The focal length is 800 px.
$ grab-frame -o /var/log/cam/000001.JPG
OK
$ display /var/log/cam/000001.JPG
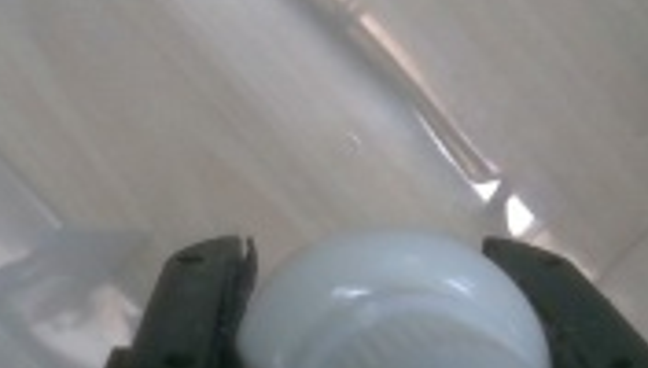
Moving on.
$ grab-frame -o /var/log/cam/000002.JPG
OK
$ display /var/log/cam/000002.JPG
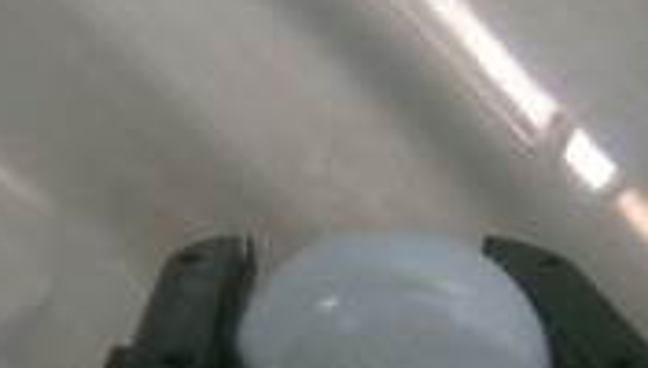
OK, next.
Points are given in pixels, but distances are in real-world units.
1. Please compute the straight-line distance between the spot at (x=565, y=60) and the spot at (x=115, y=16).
approximately 82 millimeters
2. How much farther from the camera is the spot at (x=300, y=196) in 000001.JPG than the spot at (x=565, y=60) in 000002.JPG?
64 millimeters
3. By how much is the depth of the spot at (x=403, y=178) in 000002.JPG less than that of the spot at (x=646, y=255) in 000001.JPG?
67 millimeters
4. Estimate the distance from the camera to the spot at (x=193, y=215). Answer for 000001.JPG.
approximately 211 millimeters
